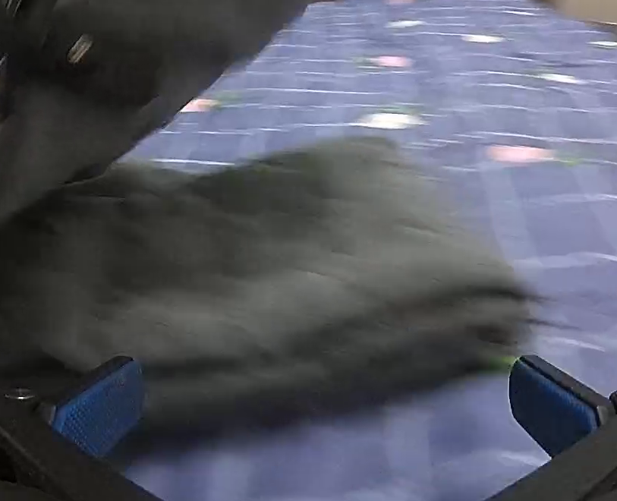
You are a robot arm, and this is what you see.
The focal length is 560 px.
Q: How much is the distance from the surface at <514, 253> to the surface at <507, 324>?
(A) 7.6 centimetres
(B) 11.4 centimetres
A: A
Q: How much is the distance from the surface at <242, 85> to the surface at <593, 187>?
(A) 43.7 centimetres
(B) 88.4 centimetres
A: A
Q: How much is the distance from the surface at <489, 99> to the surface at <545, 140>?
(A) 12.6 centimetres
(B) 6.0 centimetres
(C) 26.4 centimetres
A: A
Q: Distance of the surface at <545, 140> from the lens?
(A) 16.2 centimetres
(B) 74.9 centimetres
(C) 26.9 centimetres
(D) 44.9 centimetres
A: D
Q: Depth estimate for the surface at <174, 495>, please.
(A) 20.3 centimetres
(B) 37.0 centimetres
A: A
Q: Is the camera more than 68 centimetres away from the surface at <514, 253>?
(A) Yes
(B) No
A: B
